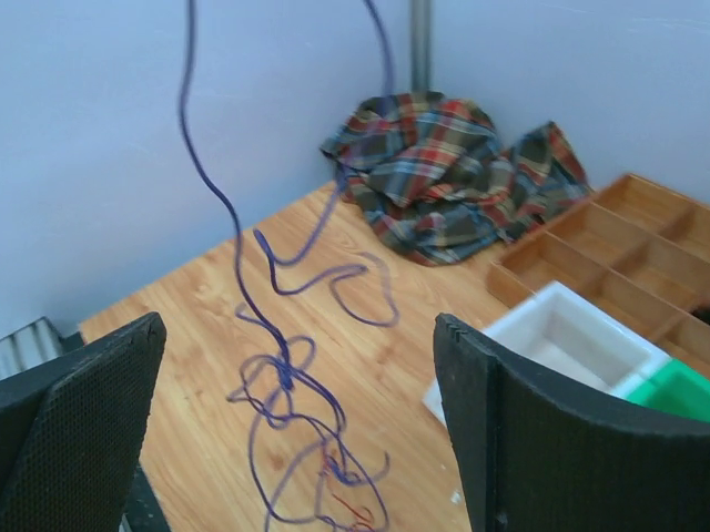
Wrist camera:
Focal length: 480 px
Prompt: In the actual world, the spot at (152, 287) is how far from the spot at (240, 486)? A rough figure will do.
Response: ~0.33m

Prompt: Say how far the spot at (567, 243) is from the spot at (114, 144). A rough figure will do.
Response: ~0.58m

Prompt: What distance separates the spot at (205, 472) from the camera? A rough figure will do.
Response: ~0.48m

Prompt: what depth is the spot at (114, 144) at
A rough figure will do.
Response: ~0.59m

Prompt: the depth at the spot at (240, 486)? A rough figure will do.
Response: ~0.46m

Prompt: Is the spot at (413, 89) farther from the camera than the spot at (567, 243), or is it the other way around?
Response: The spot at (413, 89)

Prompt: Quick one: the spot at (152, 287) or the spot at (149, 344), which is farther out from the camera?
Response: The spot at (152, 287)

